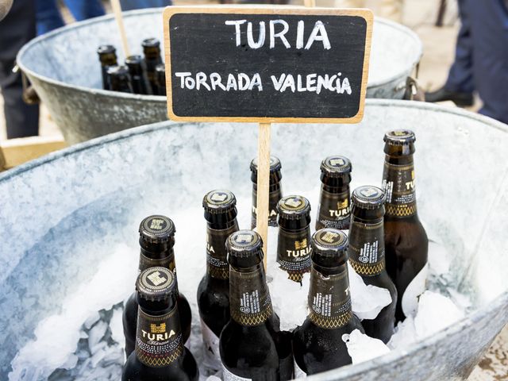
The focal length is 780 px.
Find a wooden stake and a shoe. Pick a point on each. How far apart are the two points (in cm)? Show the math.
Wooden stake: pixel (263, 183), depth: about 76.7 cm
Shoe: pixel (451, 97), depth: about 188.8 cm
Difference across the image: about 51.5 cm
Depth difference = 188.8 - 76.7 = 112.1 cm
Total distance = sqrt(difference across the image^2 + depth difference^2) = sqrt(51.5^2 + 112.1^2) = 123.4 cm
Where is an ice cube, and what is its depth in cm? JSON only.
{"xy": [363, 347], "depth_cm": 73.2}
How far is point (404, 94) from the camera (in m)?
1.05
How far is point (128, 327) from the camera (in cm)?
82.0
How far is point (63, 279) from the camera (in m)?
0.85
